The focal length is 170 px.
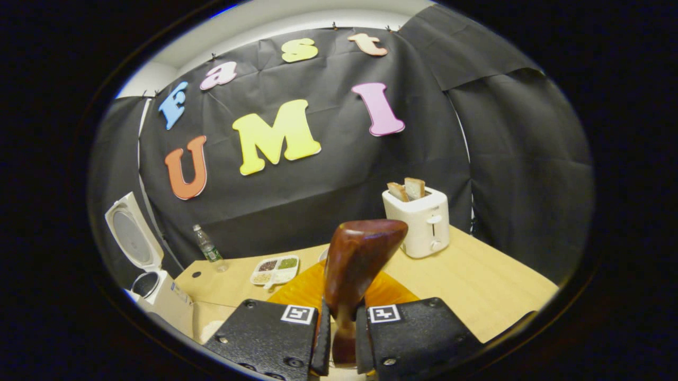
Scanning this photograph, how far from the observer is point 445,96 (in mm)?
625

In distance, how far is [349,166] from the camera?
661 millimetres

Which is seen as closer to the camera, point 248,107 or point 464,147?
point 248,107

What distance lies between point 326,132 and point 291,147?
0.534 feet

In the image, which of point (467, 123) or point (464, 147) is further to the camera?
point (464, 147)

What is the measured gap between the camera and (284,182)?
0.656 meters

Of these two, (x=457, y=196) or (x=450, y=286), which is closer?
(x=450, y=286)

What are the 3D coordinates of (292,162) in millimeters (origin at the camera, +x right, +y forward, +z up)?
(-196, 653, 145)

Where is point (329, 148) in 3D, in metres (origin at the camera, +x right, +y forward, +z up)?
(-0.046, 0.655, 0.206)

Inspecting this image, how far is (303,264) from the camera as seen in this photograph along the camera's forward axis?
48.9cm

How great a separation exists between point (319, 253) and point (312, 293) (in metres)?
0.485

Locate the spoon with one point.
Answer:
(360, 260)

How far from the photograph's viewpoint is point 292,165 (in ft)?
2.146

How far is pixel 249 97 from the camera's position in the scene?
58.9 centimetres

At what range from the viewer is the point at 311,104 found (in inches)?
24.86

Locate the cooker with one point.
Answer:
(159, 291)

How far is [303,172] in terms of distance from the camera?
0.658 meters

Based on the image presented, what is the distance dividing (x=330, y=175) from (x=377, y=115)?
0.361 metres

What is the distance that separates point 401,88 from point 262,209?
2.919ft
